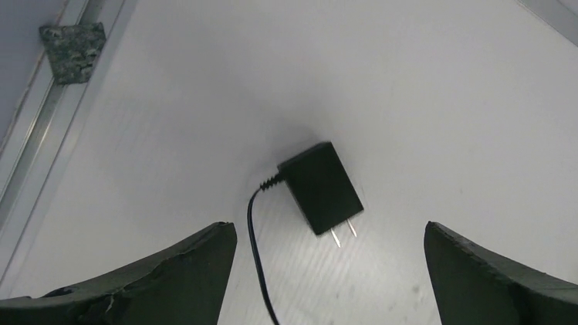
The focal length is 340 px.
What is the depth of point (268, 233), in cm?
22.8
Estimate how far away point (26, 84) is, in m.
0.19
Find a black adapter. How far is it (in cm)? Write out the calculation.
Pixel: (314, 175)
Endpoints: (302, 152), (340, 223)
Size in the image = √((340 - 302)² + (223 - 152)²) = 81 px
Actual size ≈ 5.2 cm
Distance = focal length × actual size / size in the image = 340 × 5.2 / 81 = 21.8 cm
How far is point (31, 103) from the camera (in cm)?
18.9
